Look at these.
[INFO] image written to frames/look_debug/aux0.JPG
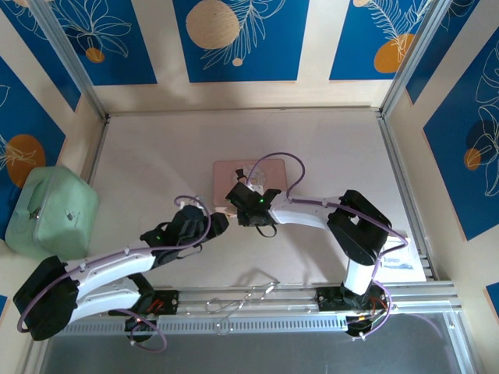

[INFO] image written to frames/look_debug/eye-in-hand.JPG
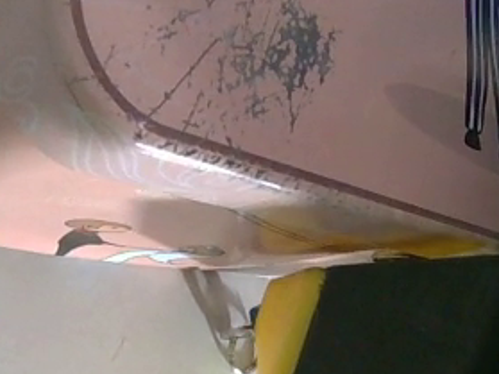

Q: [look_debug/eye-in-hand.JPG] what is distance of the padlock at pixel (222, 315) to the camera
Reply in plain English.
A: The depth at the padlock at pixel (222, 315) is 20.6 cm.
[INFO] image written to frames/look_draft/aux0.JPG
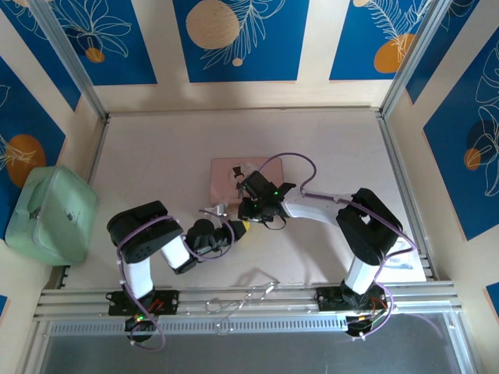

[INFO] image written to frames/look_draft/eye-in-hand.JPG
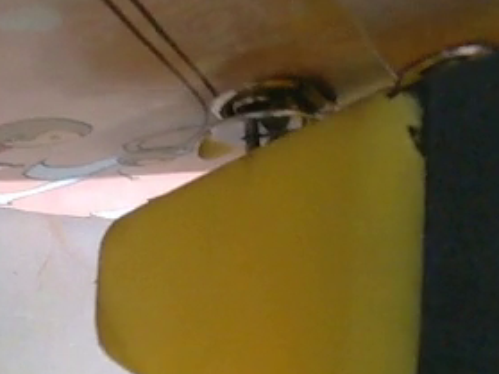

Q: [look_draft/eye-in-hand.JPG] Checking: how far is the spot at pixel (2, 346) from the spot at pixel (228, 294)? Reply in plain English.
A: A straight line from the spot at pixel (2, 346) to the spot at pixel (228, 294) would be 6.2 cm long.
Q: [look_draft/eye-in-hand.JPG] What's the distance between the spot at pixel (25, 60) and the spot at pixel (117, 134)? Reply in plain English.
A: A string stretched from the spot at pixel (25, 60) to the spot at pixel (117, 134) would measure 2.8 cm.
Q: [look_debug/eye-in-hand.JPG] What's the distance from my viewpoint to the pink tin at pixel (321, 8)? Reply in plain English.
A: The camera is separated from the pink tin at pixel (321, 8) by 11.4 cm.
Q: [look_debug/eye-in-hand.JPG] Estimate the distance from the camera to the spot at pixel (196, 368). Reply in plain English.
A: The spot at pixel (196, 368) lies at roughly 19.7 cm from the camera.
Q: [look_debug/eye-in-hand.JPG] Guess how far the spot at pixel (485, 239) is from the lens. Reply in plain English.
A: The camera's distance to the spot at pixel (485, 239) comes out to 14.0 cm.
